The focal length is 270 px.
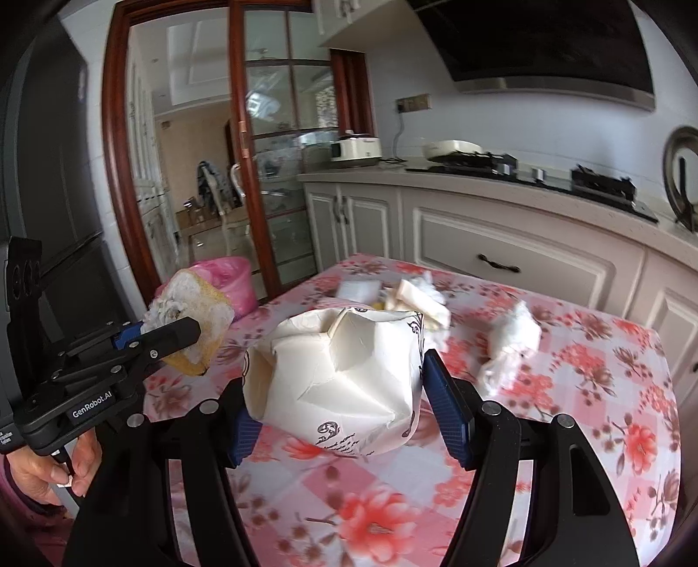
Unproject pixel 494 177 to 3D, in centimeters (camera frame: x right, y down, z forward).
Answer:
(35.9, -27.9, 57.1)

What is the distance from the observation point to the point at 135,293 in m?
1.067

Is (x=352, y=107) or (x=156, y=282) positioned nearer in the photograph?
(x=156, y=282)

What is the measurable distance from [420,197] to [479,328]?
0.490 metres

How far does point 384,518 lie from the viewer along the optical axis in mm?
173

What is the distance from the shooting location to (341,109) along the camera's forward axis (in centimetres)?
145.3

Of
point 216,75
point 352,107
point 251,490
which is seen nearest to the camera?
point 251,490

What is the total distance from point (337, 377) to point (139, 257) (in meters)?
1.484

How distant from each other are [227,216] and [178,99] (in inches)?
113.59

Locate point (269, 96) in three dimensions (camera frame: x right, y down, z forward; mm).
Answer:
(-479, -1116, 1219)

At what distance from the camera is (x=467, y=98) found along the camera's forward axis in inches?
36.81

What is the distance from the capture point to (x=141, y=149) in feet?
5.090

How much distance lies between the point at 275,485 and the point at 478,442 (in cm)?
24.1

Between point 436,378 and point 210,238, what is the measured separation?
4254 mm

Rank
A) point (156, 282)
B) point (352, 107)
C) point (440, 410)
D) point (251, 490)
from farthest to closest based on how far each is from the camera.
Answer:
point (352, 107) > point (156, 282) > point (251, 490) > point (440, 410)

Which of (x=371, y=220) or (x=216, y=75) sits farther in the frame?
(x=216, y=75)

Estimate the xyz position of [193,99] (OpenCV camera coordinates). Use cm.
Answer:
(-271.1, -322.8, 313.9)

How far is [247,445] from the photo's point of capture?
0.071 m

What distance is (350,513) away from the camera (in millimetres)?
182

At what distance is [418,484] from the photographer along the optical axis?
0.657ft

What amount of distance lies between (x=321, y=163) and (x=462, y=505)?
1751mm

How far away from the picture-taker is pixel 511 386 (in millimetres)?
281

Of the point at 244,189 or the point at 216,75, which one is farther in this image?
the point at 216,75
